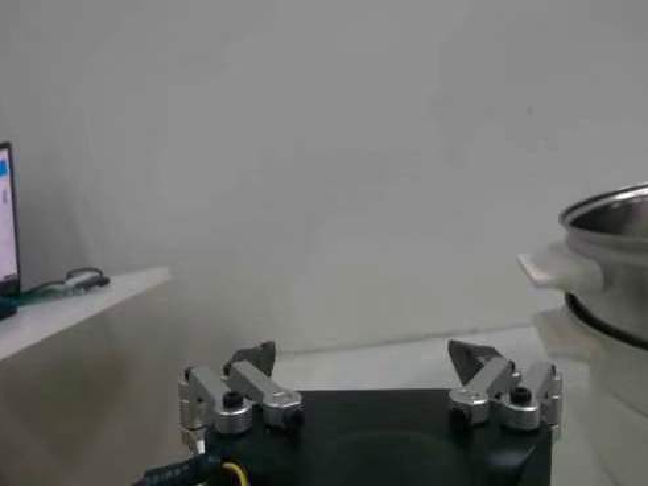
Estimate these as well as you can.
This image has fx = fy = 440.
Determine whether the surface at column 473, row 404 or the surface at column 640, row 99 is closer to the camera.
surface at column 473, row 404
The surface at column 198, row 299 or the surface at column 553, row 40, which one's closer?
surface at column 553, row 40
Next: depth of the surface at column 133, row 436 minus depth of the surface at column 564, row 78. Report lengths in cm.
26
